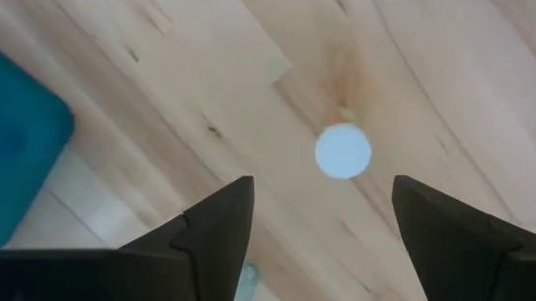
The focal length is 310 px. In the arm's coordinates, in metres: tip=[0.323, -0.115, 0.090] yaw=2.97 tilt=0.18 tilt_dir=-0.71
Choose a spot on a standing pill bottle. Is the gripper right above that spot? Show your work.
Standing pill bottle: pixel (343, 151)
Where the gripper would land: (329, 153)
Error right in the picture ≈ 0.007 m
Error up in the picture ≈ 0.000 m
Picture right, in the arm's axes = (cos(yaw), sin(yaw)) = (cos(2.97), sin(2.97)) = (-0.985, 0.171)
Picture up, in the arm's axes = (-sin(yaw), cos(yaw)) = (-0.171, -0.985)
Move = error right · picture right + error up · picture up = 0.007 · (-0.985, 0.171) + 0.000 · (-0.171, -0.985) = (-0.007, 0.001) m
New position = tip + move = (0.323, -0.115) + (-0.007, 0.001) = (0.316, -0.114) m
Distance to move = √((-0.007)² + 0.001²) = 0.007 m
Lined up (within 0.02 m)? 0.007 < 0.02, so yes
